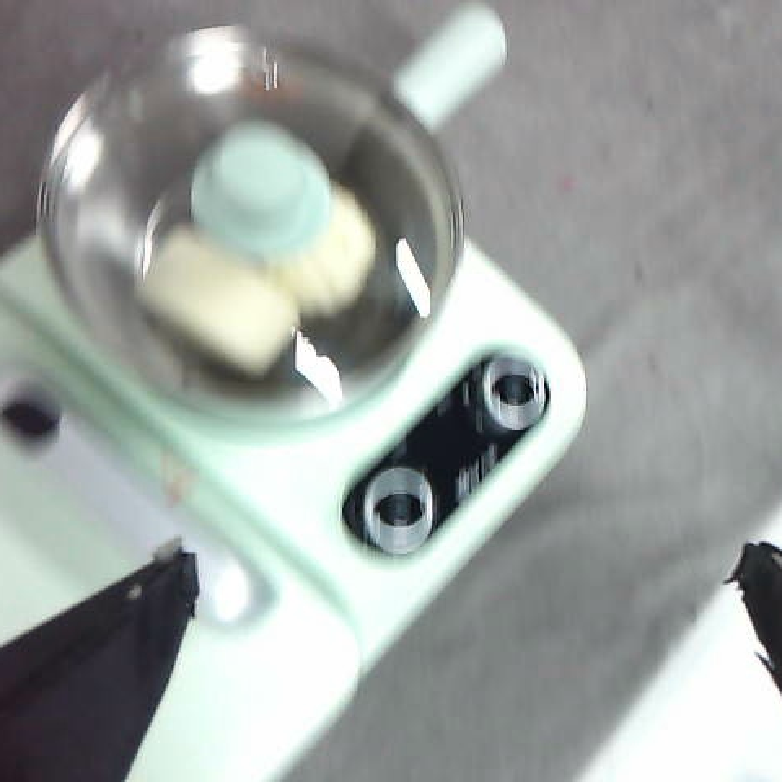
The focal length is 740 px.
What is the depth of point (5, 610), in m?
0.292
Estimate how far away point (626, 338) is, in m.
0.473
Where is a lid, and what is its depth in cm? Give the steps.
Position in the image: (251, 220)
Opposite edges: (58, 132), (433, 312)
Span in pixels = √((433 − 58)² + (312 − 132)²) = 416 px
Actual span ≈ 15.2 cm
Distance from the camera = focal length × actual span / span in pixels = 740 × 15.2 / 416 = 27.0 cm
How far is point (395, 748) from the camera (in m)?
0.399
